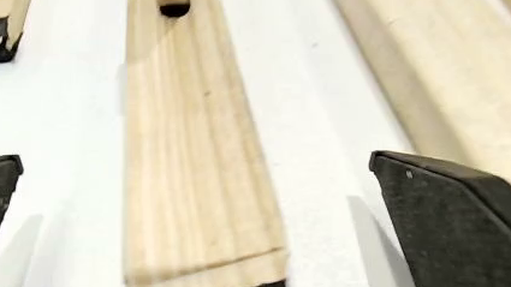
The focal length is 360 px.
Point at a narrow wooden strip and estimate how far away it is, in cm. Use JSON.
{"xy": [479, 101], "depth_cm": 11.1}
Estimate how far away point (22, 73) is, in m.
0.15
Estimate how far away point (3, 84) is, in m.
0.15
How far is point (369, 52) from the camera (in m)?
0.15
